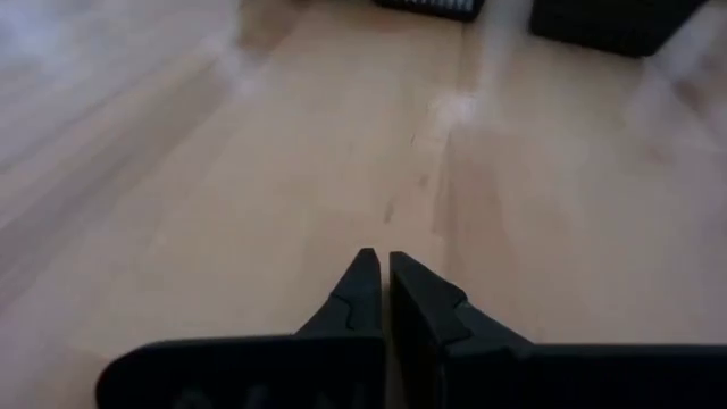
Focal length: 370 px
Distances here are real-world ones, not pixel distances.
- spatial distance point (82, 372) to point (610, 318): 14.6 centimetres
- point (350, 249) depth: 12.1 centimetres
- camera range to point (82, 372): 9.0 centimetres
